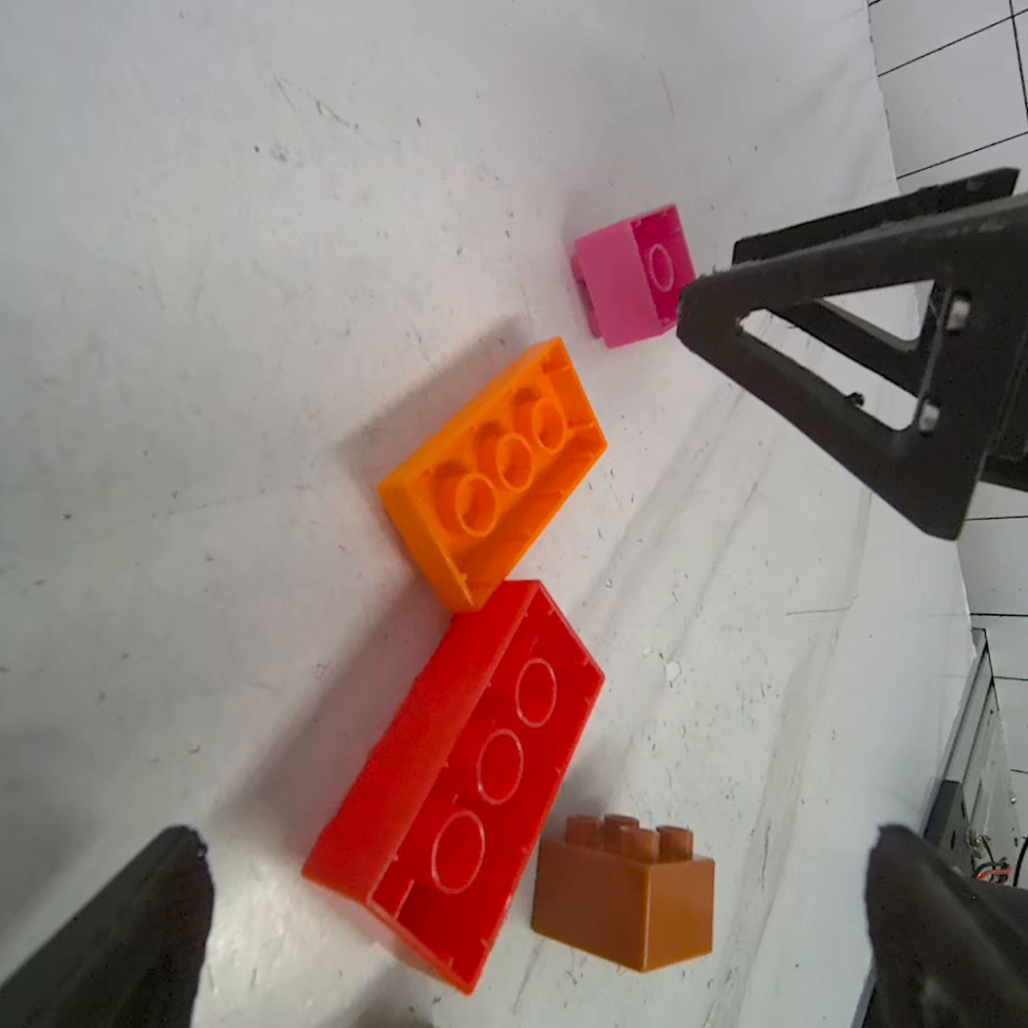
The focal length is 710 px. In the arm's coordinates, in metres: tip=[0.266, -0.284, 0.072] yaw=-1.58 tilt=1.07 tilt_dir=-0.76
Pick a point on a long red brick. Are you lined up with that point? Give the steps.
Long red brick: at (462, 782)
Going straight down, the gripper lands at: (301, 799)
Error right in the image ≈ 0.023 m
Error up in the image ≈ 0.001 m
Image right, in the arm's axes = (cos(yaw), sin(yaw)) = (cos(-1.58), sin(-1.58)) = (-0.009, -1.000)
Image up, in the arm's axes = (-sin(yaw), cos(yaw)) = (1.000, -0.009)
Move = error right × image right + error up × image up = 0.023 × (-0.009, -1.000) + 0.001 × (1.000, -0.009) = (0.001, -0.023) m
New position = tip + move = (0.266, -0.284) + (0.001, -0.023) = (0.267, -0.307) m
Distance to move = √(0.001² + (-0.023)²) = 0.023 m
Lined up (within 0.02 m)? 0.023 ≥ 0.02, so no
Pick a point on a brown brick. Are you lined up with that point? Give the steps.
Brown brick: at (625, 893)
Going straight down, the gripper lands at: (301, 799)
Error right in the image ≈ 0.068 m
Error up in the image ≈ -0.025 m
Image right, in the arm's axes = (cos(yaw), sin(yaw)) = (cos(-1.58), sin(-1.58)) = (-0.009, -1.000)
Image up, in the arm's axes = (-sin(yaw), cos(yaw)) = (1.000, -0.009)
Move = error right × image right + error up × image up = 0.068 × (-0.009, -1.000) + (-0.025) × (1.000, -0.009) = (-0.026, -0.068) m
New position = tip + move = (0.266, -0.284) + (-0.026, -0.068) = (0.240, -0.352) m
Distance to move = √((-0.026)² + (-0.068)²) = 0.073 m
Lined up (within 0.02 m)? 0.073 ≥ 0.02, so no
